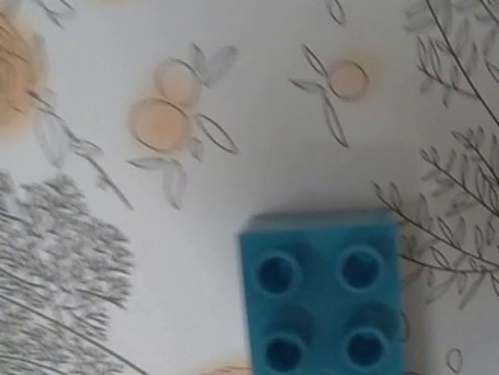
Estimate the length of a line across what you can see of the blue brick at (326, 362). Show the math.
Real size ≈ 3.0 cm
Edges: (253, 367), (402, 357)
Size in the image = √((402 − 253)² + (367 − 357)²) = 149 px
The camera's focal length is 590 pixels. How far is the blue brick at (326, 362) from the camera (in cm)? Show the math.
Distance = focal length × real size ÷ size in the image = 590 × 3.0 ÷ 149 = 11.9 cm
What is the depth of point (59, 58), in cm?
12.7
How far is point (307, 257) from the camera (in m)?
0.12
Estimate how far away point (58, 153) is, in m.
0.13
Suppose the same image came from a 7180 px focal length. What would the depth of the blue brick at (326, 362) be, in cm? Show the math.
Distance = focal length × real size ÷ size in the image = 7180 × 3.0 ÷ 149 = 144.6 cm
